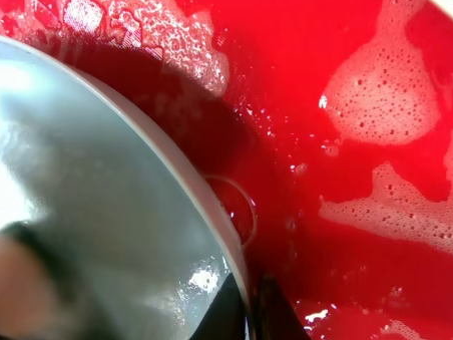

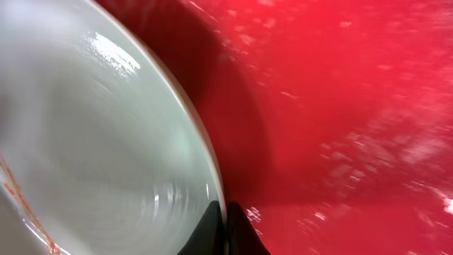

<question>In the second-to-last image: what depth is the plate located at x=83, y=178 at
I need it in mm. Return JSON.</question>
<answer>{"value_mm": 119}</answer>
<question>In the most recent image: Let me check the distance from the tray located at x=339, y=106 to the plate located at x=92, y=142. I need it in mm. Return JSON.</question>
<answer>{"value_mm": 100}</answer>
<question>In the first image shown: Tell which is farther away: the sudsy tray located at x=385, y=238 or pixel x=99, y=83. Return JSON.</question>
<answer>{"value": "pixel x=99, y=83"}</answer>
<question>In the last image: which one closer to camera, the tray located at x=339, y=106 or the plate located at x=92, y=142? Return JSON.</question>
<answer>{"value": "tray"}</answer>
